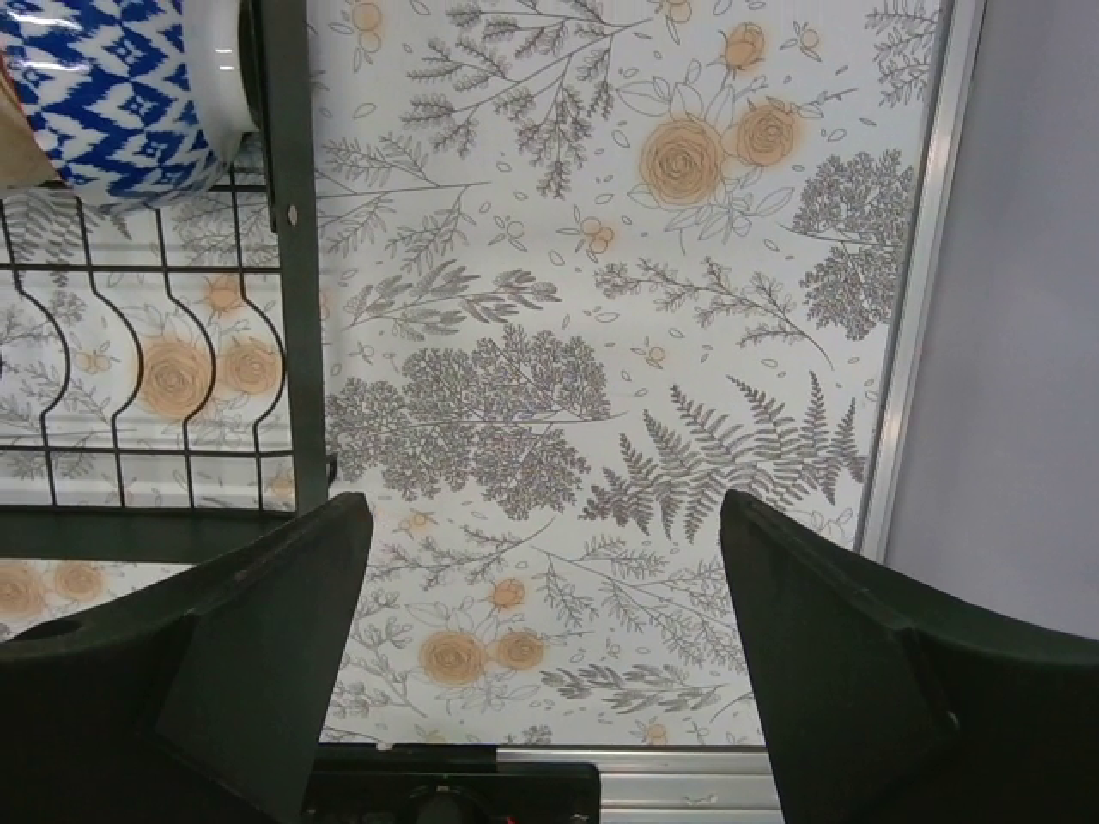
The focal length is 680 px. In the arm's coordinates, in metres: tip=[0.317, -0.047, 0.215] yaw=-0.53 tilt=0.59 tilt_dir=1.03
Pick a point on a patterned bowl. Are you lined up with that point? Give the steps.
Patterned bowl: at (127, 84)
Spot straight below the gripper: (549, 346)
Error right in the image: about -0.132 m
Error up in the image: about 0.105 m
Image right, in the arm's axes = (cos(yaw), sin(yaw)) = (cos(-0.53), sin(-0.53)) = (0.863, -0.506)
Image up, in the arm's axes = (-sin(yaw), cos(yaw)) = (0.506, 0.863)
Move = error right * image right + error up * image up = -0.132 * (0.863, -0.506) + 0.105 * (0.506, 0.863) = (-0.061, 0.157) m
New position = tip + move = (0.317, -0.047) + (-0.061, 0.157) = (0.256, 0.110) m
Length of the move = sqrt((-0.061)^2 + 0.157^2) = 0.168 m
Lined up (within 0.02 m)? 0.168 >= 0.02, so no
